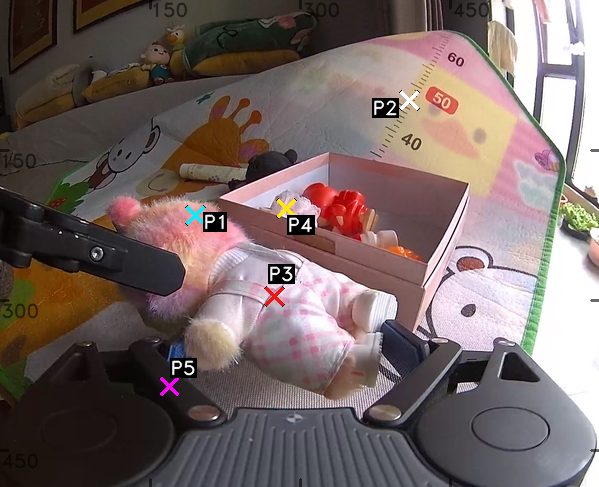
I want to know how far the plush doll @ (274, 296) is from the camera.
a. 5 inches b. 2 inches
a
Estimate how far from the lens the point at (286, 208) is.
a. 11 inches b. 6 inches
a
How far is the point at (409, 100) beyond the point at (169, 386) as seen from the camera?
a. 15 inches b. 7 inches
a
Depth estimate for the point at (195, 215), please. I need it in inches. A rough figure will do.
6 inches
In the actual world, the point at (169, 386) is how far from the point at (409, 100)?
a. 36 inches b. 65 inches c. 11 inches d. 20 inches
d
